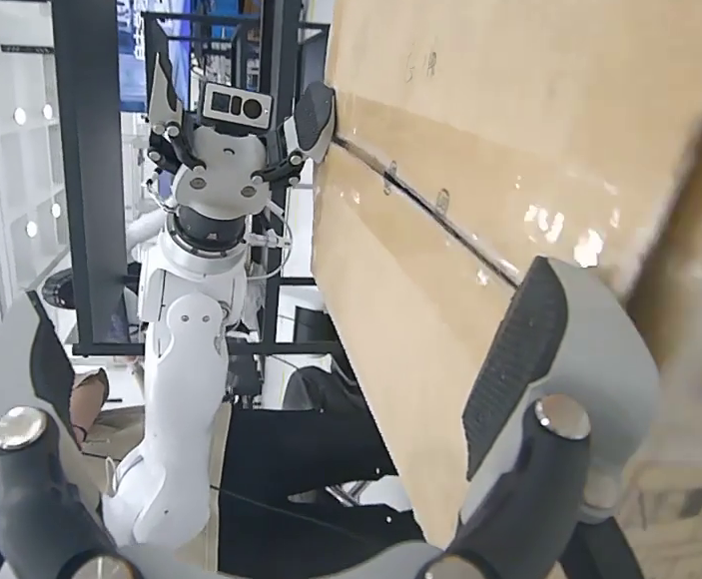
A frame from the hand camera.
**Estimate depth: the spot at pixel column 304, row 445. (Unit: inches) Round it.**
Looks like 33 inches.

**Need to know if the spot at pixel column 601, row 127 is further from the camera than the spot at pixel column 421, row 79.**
no

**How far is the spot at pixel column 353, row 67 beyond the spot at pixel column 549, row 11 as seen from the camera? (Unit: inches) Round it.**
Approximately 7 inches.

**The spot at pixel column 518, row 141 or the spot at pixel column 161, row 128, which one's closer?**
Closer: the spot at pixel column 518, row 141

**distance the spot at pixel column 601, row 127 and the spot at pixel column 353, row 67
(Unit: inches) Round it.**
About 9 inches apart.

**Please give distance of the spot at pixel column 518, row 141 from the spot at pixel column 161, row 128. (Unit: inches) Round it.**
approx 11 inches

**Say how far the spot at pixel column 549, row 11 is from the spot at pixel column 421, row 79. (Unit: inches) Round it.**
Just about 3 inches.

